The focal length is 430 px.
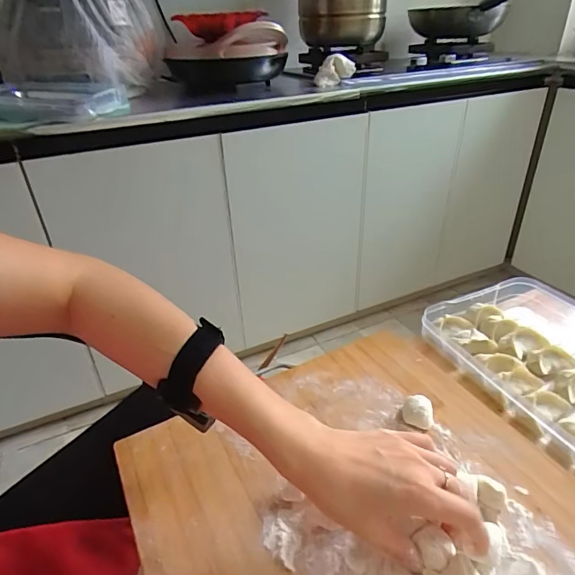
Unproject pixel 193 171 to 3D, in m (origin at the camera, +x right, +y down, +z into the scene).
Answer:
(-0.225, -0.278, 1.034)

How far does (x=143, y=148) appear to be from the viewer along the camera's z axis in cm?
100.3

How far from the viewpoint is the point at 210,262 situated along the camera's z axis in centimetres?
108.7

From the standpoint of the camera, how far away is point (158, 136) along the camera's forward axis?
3.283 feet

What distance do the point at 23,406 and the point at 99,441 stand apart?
728 mm

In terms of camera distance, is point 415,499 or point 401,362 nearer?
point 415,499

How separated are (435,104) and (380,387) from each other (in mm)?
1041

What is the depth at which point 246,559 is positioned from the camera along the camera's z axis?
328 millimetres

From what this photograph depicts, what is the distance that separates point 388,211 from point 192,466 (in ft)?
4.642

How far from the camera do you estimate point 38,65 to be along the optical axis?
103.2cm

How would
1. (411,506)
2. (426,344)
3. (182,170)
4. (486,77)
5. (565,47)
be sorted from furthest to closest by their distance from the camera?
(565,47) → (486,77) → (182,170) → (426,344) → (411,506)

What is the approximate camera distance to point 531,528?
0.336 m

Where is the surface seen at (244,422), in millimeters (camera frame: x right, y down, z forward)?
(-31, 96, 308)

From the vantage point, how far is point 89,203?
101.3cm

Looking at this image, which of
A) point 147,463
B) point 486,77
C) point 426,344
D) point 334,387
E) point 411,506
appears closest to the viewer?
point 411,506

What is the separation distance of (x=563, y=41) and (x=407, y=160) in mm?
835

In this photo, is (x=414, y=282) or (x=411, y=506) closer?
(x=411, y=506)

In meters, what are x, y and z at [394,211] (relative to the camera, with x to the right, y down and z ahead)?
(0.408, -0.293, 1.653)

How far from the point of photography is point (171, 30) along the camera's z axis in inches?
50.18

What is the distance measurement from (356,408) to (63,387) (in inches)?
37.82

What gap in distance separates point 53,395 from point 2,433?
145 millimetres

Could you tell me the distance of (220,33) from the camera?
1152mm

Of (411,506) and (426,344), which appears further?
(426,344)
